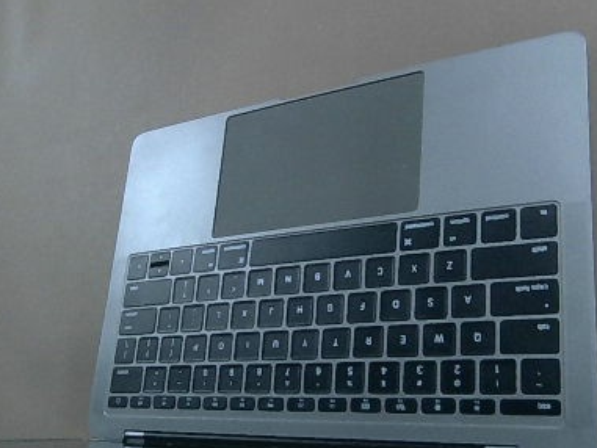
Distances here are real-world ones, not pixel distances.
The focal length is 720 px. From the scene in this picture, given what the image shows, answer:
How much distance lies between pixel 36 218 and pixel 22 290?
58mm

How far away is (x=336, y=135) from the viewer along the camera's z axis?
42.7 cm

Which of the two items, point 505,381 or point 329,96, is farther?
point 329,96

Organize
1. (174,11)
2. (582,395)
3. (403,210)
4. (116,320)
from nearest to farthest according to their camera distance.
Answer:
(582,395), (403,210), (116,320), (174,11)

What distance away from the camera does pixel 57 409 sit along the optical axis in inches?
18.97

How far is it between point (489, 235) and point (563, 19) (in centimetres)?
12.5

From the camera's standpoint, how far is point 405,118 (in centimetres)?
40.7

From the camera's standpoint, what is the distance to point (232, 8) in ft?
1.726

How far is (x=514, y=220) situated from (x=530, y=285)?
34 millimetres

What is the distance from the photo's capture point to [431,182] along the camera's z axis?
0.383 m

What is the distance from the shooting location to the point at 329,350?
37.9cm

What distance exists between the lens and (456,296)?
1.160 ft

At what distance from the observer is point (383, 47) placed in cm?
44.4

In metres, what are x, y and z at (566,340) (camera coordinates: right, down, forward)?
(0.119, 0.052, 0.320)

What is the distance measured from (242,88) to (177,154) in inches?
2.43

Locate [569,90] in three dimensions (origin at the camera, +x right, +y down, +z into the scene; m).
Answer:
(0.133, -0.065, 0.363)

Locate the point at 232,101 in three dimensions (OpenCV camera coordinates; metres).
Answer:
(-0.044, -0.082, 0.495)

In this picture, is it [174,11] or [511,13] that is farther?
[174,11]

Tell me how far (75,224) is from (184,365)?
169 mm

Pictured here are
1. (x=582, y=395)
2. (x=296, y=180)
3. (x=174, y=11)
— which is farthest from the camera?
(x=174, y=11)

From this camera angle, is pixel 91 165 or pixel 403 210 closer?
pixel 403 210

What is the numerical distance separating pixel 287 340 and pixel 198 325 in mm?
66

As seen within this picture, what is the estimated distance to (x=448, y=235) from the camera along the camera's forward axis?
367 millimetres
